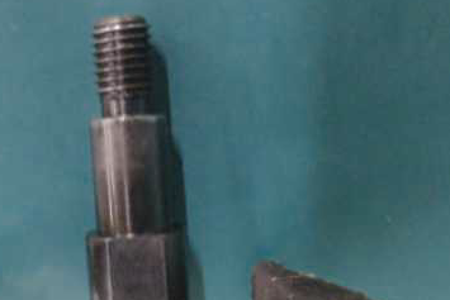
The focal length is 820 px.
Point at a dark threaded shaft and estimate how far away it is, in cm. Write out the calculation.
Position in the image: (119, 36)
Edge pixels: (120, 15), (126, 113)
Size in the image = √((126 − 120)² + (113 − 15)²) = 98 px
Real size ≈ 1.7 cm
Distance = focal length × real size / size in the image = 820 × 1.7 / 98 = 14.2 cm
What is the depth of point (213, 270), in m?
0.172
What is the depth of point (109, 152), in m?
0.154
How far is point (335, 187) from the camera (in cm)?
16.7
